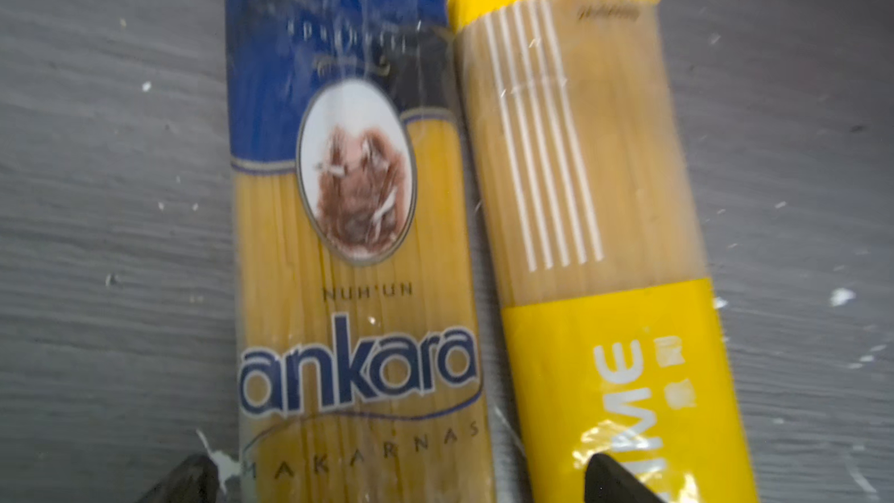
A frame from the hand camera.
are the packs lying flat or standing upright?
they're both lying flat on the surface.
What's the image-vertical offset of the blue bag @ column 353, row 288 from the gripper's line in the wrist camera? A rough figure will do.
3 centimetres up
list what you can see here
two packs of spaghetti, a grey surface with white specks, dark gripper tips
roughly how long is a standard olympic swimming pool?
50 metres
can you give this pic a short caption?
two packs of spaghetti side by side on a worn grey surface.
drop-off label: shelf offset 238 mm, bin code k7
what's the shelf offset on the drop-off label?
238 mm
